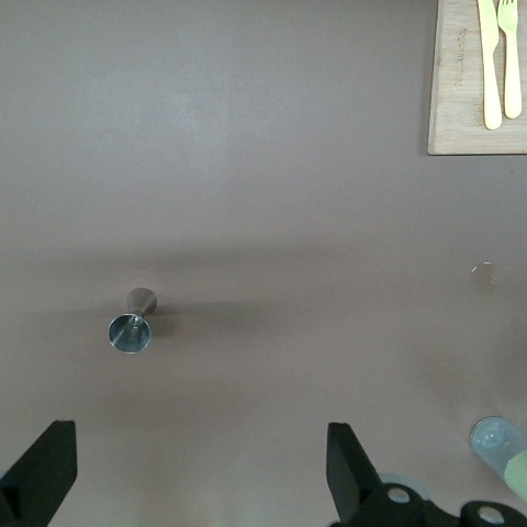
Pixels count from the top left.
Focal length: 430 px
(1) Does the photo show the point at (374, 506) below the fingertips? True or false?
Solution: True.
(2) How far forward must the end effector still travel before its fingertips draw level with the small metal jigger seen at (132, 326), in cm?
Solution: 33.8cm.
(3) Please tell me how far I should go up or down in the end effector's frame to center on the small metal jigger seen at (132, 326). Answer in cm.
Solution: 3.7cm down.
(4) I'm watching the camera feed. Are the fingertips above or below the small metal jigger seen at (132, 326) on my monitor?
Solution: Below.
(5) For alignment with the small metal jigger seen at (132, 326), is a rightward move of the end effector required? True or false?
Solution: False.
